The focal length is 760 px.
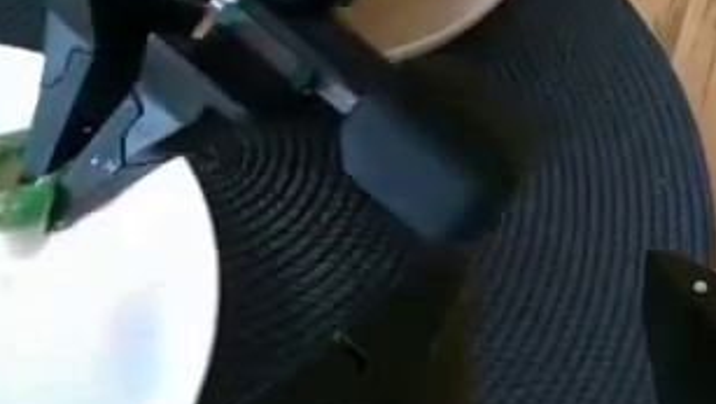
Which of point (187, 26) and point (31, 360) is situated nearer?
point (187, 26)

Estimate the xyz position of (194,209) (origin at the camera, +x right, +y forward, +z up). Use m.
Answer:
(-0.050, 0.253, -0.002)

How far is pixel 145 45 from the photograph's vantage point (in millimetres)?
206

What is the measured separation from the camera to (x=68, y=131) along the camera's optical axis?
0.21 metres

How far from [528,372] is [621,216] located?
71 mm

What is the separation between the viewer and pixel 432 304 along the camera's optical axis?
8.4cm

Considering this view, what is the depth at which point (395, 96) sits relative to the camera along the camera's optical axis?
166 mm

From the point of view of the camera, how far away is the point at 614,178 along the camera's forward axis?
28.1cm

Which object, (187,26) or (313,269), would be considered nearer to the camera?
(187,26)

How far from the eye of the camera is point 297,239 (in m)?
0.27

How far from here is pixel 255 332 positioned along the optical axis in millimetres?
259

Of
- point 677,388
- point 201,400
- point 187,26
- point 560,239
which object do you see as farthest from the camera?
point 560,239

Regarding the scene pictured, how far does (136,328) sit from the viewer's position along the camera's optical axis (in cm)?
25.7

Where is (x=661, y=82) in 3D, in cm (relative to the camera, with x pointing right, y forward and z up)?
(12.8, 30.1, 5.0)

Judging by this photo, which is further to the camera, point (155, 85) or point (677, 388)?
point (155, 85)

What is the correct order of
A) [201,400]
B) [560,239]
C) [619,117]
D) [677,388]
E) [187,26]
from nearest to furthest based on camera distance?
[677,388] < [187,26] < [201,400] < [560,239] < [619,117]

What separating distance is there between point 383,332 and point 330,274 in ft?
0.63

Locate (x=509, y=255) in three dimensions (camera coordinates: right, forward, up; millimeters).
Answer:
(55, 268, -19)

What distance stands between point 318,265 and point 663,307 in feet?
0.60

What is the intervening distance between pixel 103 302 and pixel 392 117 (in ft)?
0.46

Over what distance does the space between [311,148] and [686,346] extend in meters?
0.21

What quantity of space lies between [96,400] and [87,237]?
55 millimetres

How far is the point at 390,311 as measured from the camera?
0.08 metres
